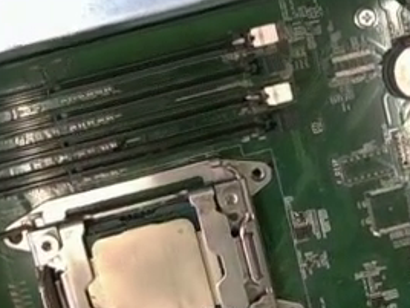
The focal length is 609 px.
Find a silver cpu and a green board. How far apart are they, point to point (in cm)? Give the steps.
Silver cpu: pixel (152, 285), depth ≈ 22.4 cm
Green board: pixel (384, 190), depth ≈ 23.2 cm
Difference across the image ≈ 9.5 cm
Depth difference = 23.2 - 22.4 = 0.8 cm
Total distance = √(difference across the image² + depth difference²) = √(9.5² + 0.8²) = 9.5 cm
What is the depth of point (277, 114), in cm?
22.5
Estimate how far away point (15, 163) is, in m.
0.226
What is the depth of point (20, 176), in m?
0.227
